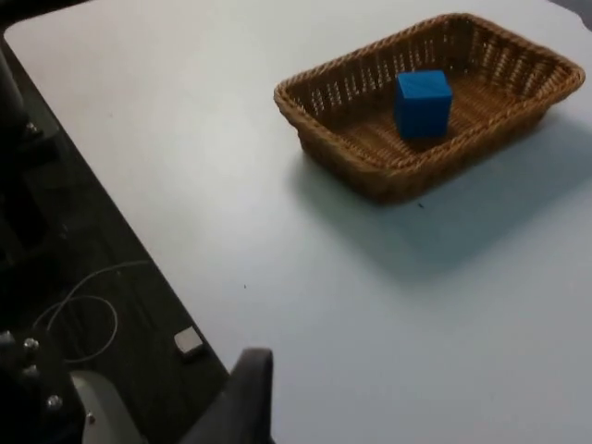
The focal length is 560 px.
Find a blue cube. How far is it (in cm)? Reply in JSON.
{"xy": [424, 92], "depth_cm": 58.4}
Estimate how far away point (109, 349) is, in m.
1.380
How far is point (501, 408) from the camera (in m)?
0.410
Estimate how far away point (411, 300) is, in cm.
47.8
